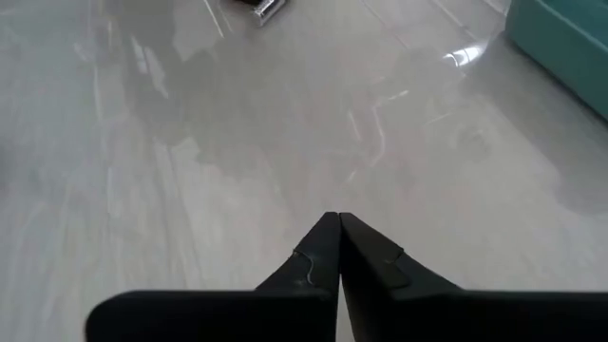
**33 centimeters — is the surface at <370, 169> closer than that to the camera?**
Yep.

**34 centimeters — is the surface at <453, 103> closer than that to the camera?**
Yep.

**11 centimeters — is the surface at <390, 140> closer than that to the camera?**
Nope.

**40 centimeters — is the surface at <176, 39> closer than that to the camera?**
Yep.

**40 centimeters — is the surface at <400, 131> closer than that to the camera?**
Yep.

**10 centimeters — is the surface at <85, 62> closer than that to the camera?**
Nope.

